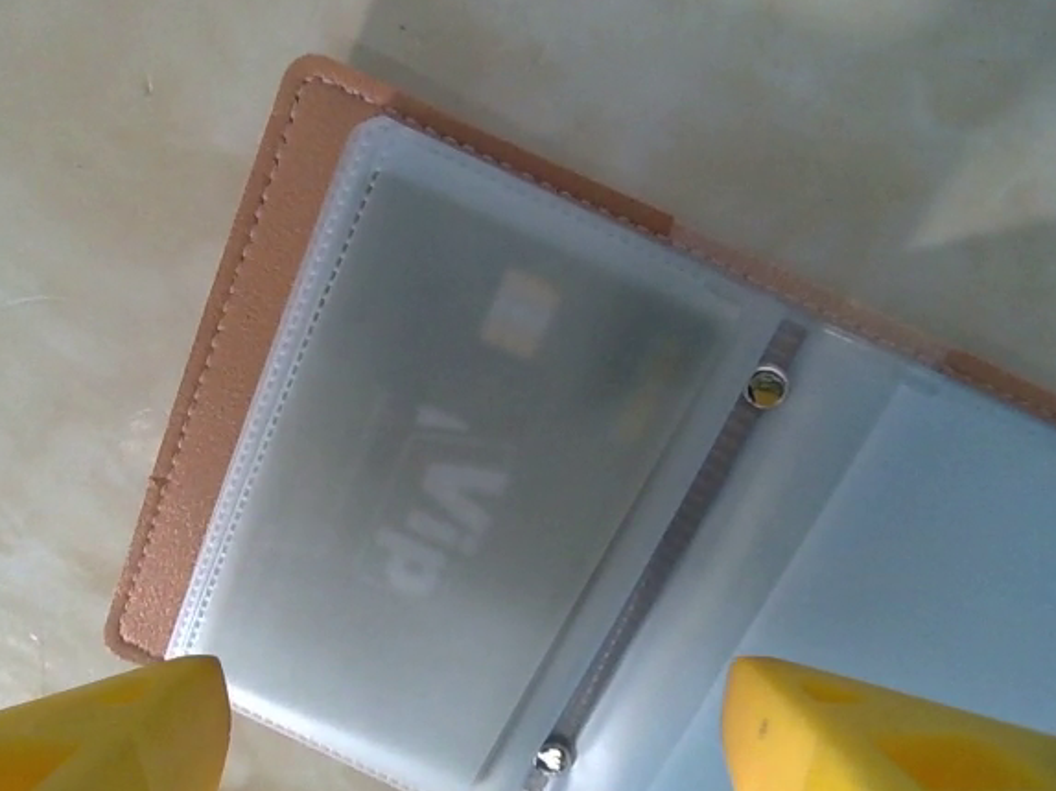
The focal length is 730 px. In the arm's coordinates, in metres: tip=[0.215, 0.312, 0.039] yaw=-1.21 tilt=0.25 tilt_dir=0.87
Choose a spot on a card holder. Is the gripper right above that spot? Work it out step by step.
Card holder: pixel (515, 452)
Spot straight below the gripper: (492, 609)
Offset right in the image ~ 0.004 m
Offset up in the image ~ 0.026 m
Image right, in the arm's axes = (cos(yaw), sin(yaw)) = (cos(-1.21), sin(-1.21)) = (0.353, -0.936)
Image up, in the arm's axes = (-sin(yaw), cos(yaw)) = (0.936, 0.353)
Move = offset right * image right + offset up * image up = 0.004 * (0.353, -0.936) + 0.026 * (0.936, 0.353) = (0.026, 0.005) m
Target = tip + move = (0.215, 0.312) + (0.026, 0.005) = (0.241, 0.317) m
Length of the move = sqrt(0.026**2 + 0.005**2) = 0.026 m
Lined up (within 0.02 m)? 0.026 >= 0.02, so no
